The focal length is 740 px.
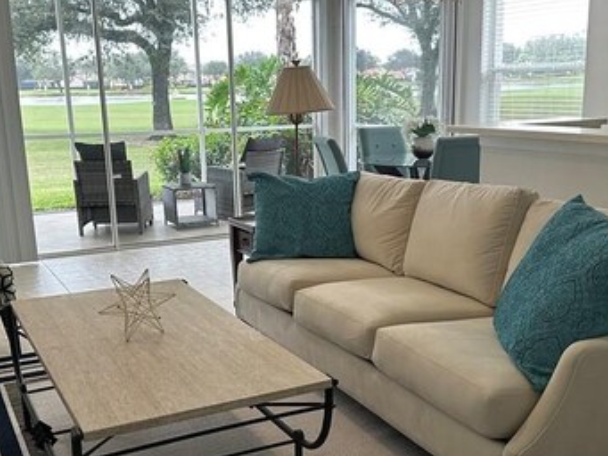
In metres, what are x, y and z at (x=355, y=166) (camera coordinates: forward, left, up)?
(7.88, -0.54, 0.64)

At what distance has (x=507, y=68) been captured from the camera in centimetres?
732

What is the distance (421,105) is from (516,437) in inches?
242

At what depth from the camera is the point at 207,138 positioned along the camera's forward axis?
23.0 feet

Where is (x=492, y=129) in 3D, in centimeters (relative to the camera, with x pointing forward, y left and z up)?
(432, -108, 56)

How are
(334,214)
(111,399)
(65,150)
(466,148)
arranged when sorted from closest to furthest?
(111,399) → (334,214) → (466,148) → (65,150)

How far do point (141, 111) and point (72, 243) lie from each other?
132 centimetres

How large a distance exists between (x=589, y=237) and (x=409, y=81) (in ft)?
19.1

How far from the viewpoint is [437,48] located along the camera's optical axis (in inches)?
308

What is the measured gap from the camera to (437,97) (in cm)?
787

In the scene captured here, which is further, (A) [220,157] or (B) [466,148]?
(A) [220,157]

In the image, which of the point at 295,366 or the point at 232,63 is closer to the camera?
the point at 295,366

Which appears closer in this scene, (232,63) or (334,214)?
(334,214)

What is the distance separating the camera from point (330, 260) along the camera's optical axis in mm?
3726

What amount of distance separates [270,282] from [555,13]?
15.0 feet

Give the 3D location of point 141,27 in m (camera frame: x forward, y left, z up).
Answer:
(6.53, 1.41, 1.74)

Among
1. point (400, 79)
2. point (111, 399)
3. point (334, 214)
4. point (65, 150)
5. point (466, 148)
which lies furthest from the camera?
point (400, 79)

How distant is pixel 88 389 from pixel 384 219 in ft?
6.15

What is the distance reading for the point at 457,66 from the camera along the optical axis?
25.4 feet

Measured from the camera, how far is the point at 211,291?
5.04 metres

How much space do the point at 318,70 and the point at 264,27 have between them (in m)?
0.80

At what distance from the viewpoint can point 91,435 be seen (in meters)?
1.91

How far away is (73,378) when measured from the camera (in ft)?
7.48
